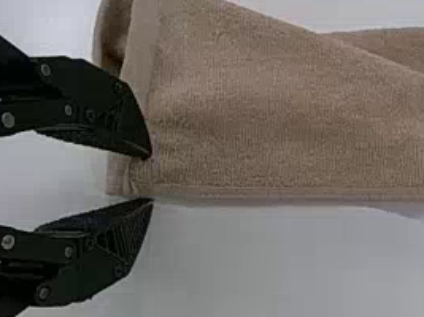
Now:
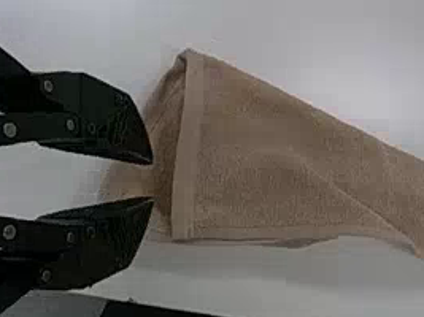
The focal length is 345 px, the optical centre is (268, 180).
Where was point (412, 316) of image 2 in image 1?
out of view
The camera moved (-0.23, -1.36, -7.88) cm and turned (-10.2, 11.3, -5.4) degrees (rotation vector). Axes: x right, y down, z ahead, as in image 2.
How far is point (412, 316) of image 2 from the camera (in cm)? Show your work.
Match in image 1: out of view, so can't triangulate
Estimated depth: about 34.9 cm
